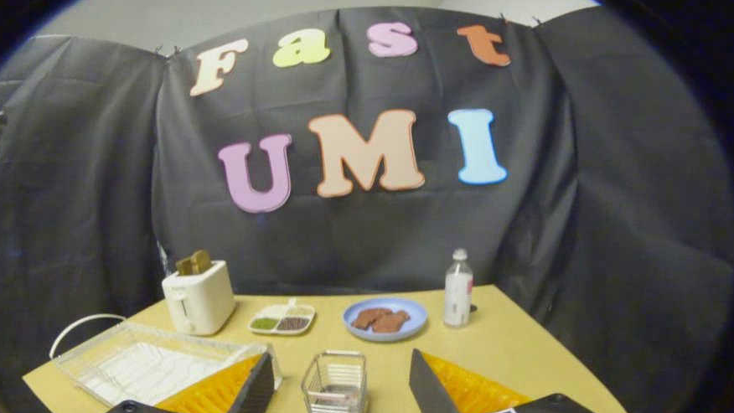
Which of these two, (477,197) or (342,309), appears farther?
(477,197)

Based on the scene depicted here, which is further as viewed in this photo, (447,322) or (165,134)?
(165,134)

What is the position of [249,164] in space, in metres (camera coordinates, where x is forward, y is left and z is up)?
(0.948, 0.428, 0.192)

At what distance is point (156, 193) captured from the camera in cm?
97.7

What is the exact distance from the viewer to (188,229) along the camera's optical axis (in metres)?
0.97

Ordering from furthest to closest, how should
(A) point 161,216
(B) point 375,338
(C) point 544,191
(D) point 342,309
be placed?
1. (A) point 161,216
2. (C) point 544,191
3. (D) point 342,309
4. (B) point 375,338

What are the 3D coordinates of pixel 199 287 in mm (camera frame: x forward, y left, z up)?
(541, 399, -209)

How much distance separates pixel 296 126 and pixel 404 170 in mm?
423

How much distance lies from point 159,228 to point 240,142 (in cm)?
58.5

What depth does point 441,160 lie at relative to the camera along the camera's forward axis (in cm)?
90.3

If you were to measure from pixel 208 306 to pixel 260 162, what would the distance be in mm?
610

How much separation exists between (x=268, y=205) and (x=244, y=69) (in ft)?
2.35

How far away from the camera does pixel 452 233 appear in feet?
2.90

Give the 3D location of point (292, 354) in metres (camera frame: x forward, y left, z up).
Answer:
(0.485, 0.156, -0.356)

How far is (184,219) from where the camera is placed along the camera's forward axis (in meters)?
0.97

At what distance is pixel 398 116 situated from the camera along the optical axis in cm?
91.7

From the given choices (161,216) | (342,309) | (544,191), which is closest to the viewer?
(342,309)

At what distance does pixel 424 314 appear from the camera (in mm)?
595

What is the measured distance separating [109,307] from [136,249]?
32.3 centimetres

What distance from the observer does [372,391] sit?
36.3 centimetres

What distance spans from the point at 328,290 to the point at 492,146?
836 millimetres

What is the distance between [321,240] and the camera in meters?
0.94
